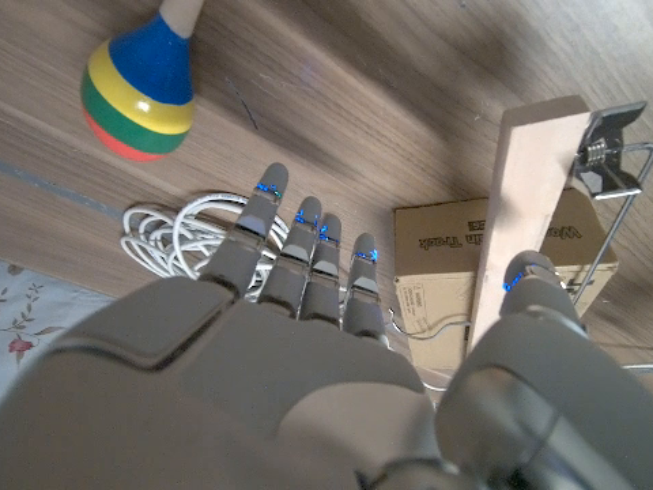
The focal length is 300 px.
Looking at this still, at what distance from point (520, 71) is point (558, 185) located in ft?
0.275

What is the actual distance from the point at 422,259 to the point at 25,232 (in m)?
0.447

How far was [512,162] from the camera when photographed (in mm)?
126

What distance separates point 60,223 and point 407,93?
0.382m

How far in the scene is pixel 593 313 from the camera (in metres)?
0.366

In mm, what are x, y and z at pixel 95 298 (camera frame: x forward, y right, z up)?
(519, -396, -86)

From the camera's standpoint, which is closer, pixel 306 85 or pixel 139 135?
pixel 139 135

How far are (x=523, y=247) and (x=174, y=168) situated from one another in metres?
0.264

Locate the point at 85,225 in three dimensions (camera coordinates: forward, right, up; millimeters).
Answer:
(336, -267, 20)

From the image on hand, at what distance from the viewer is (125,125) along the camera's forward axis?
168 mm

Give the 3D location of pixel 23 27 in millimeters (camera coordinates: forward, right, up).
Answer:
(189, -185, 123)

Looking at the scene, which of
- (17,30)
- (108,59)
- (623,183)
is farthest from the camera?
(17,30)

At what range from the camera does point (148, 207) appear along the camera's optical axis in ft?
0.991

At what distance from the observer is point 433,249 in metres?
0.234

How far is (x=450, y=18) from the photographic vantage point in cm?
16.3

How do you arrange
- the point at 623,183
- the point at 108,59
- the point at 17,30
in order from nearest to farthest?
1. the point at 623,183
2. the point at 108,59
3. the point at 17,30

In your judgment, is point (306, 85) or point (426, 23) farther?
point (306, 85)

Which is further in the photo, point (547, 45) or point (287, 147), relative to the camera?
point (287, 147)

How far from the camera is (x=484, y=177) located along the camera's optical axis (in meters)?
0.235

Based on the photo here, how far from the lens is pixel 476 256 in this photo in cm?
22.0

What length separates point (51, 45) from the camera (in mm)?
195

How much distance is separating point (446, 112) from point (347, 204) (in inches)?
4.15

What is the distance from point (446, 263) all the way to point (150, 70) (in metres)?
0.216
